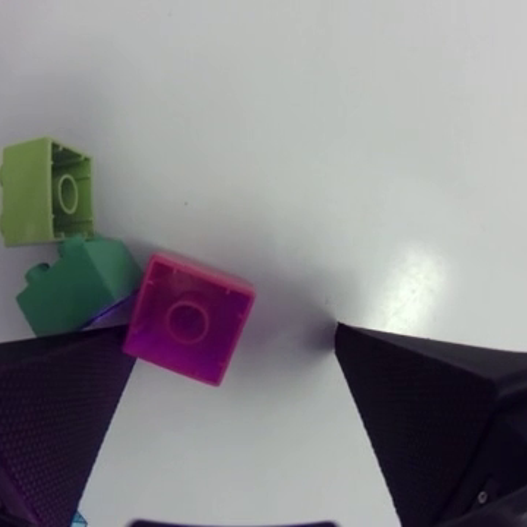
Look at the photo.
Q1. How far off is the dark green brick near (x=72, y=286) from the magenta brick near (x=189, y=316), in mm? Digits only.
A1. 35

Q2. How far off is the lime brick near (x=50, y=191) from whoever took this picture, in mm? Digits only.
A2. 83

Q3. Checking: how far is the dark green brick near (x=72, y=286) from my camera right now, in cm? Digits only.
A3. 8

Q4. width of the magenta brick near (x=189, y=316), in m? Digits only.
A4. 0.03

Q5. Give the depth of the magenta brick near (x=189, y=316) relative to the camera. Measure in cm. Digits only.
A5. 10

